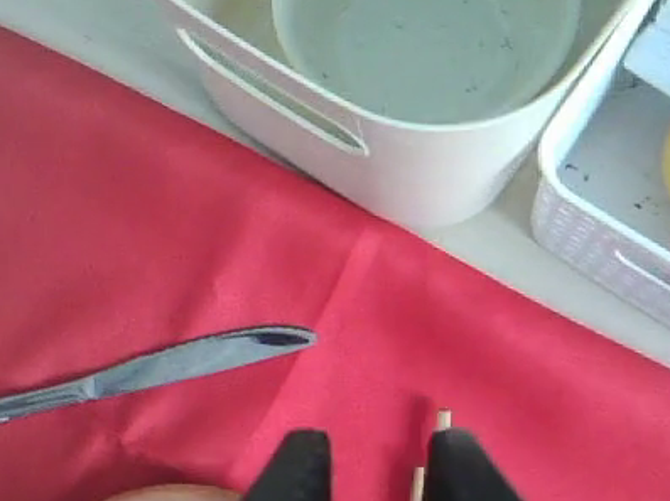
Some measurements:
Q: Give me the depth of point [621, 346]. Report lengths in millimeters.
A: Maybe 347 mm.
Q: What's the camera's distance to point [248, 469] in millimeters?
A: Depth: 352 mm.
Q: What's the depth of point [500, 331] in this frame in millimeters?
A: Close to 355 mm.
